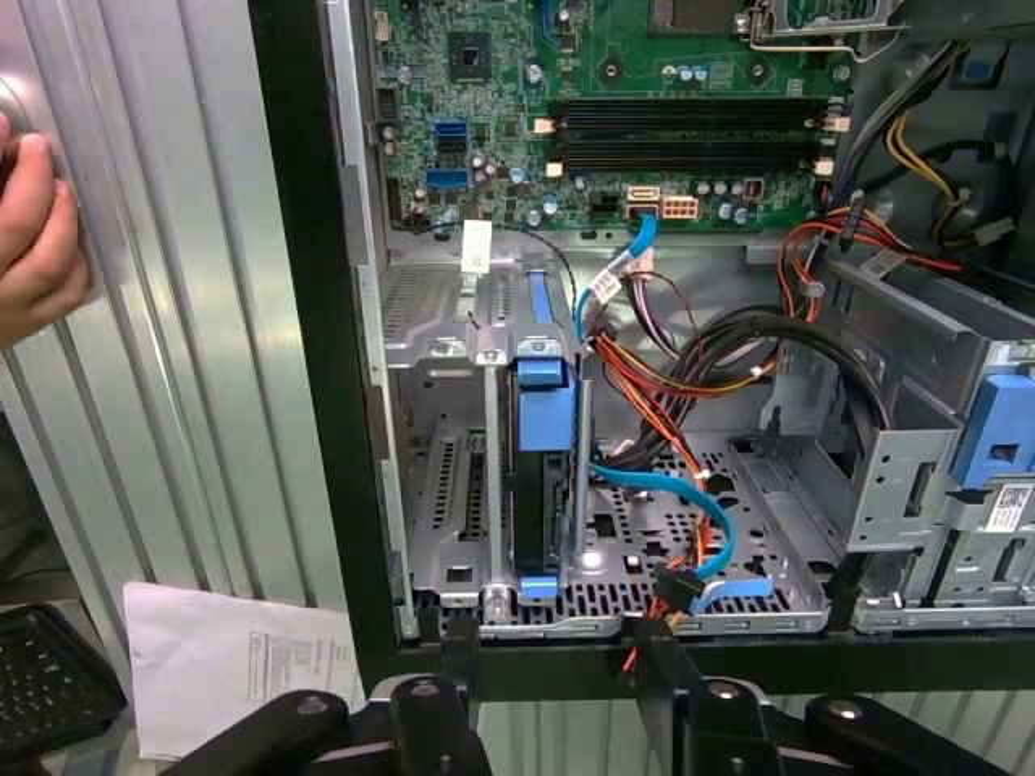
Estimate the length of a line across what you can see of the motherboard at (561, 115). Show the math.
Actual size ≈ 23.7 cm
Edges: (377, 115), (844, 115)
Size in pixels = 844 - 377 = 467 px
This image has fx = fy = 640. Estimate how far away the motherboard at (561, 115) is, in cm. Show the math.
Depth = focal length * actual size / size in pixels = 640 * 23.7 / 467 = 32.5 cm
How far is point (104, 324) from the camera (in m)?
0.397
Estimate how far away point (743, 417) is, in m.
0.432
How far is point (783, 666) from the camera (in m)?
0.291
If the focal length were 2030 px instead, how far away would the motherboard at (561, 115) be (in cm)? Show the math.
Depth = focal length * actual size / size in pixels = 2030 * 23.7 / 467 = 103.0 cm
